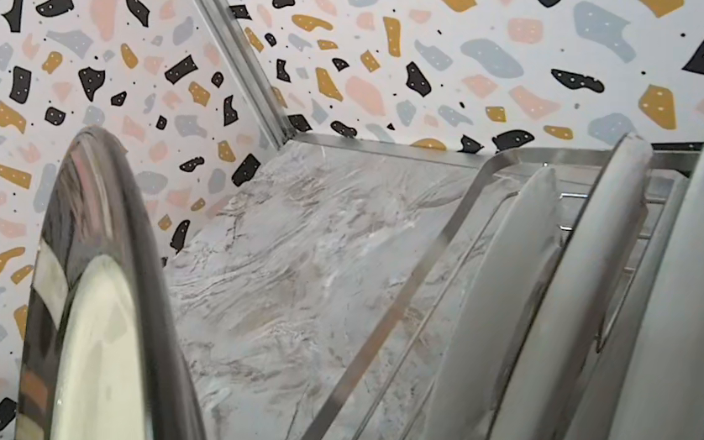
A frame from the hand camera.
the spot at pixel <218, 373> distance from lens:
57.8 cm.
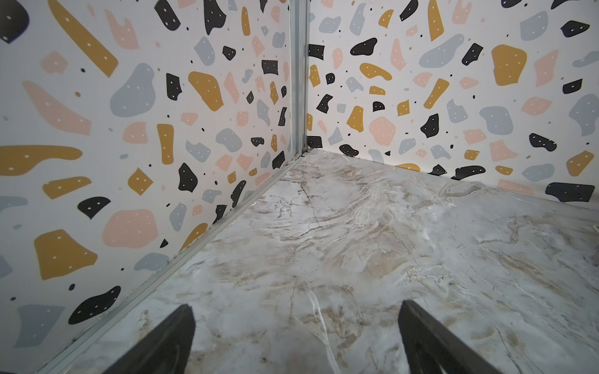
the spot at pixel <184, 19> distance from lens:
26.5 cm.
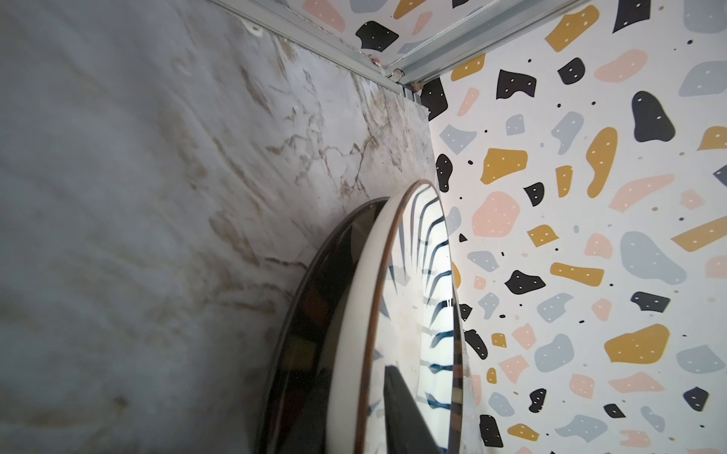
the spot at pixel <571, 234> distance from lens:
30.5 cm.
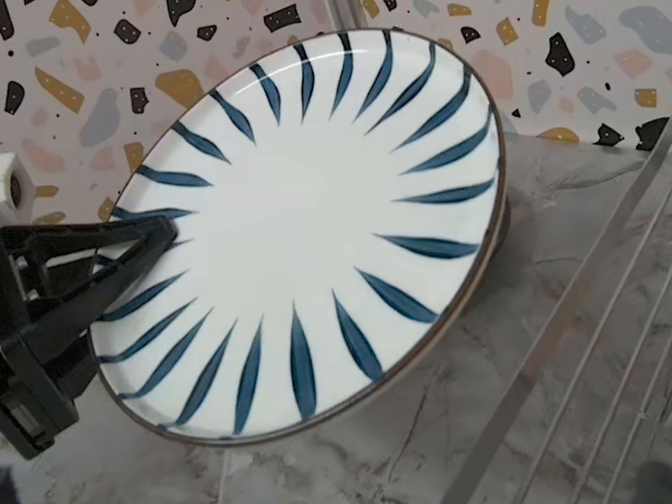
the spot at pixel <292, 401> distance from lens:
23.2 cm.
